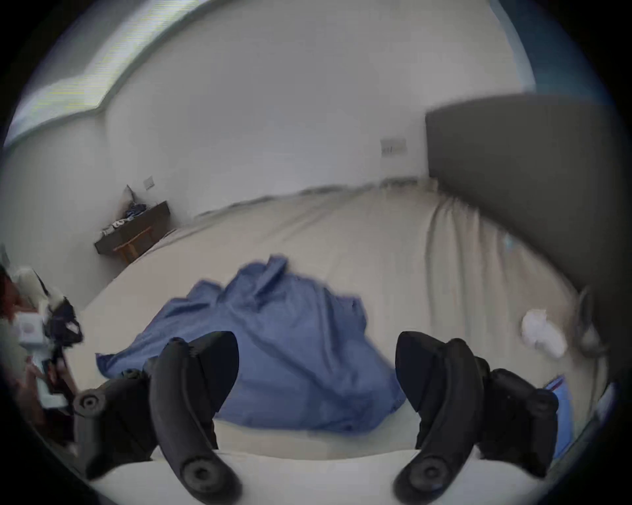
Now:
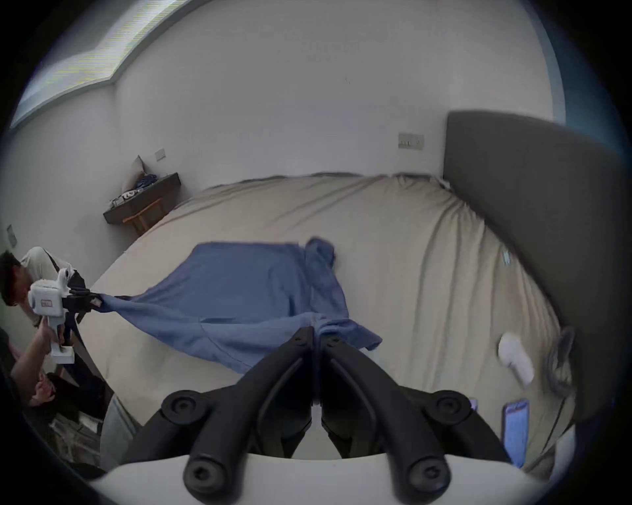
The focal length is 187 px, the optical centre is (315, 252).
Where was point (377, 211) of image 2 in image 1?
[368, 217]
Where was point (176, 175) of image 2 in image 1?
[165, 203]
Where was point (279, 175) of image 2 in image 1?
[267, 196]
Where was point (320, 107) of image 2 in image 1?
[301, 123]
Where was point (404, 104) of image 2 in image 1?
[383, 111]
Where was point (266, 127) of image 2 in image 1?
[250, 148]
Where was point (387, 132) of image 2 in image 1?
[370, 141]
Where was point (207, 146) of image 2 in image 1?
[193, 172]
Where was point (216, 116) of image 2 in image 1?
[200, 141]
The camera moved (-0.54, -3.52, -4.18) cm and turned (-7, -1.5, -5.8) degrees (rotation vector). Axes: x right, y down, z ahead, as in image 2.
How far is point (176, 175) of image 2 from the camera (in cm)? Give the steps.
In image 1: (165, 203)
Lens distortion: too large to triangulate
Depth: about 139.9 cm
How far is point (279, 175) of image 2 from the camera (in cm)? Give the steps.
In image 1: (267, 196)
Lens distortion: small
Without the rotation = (267, 196) rotated by (7, 1.5, 5.8) degrees = (277, 166)
Disparity in y = 166 - 175 = -9 px, too small to triangulate
Depth: about 131.9 cm
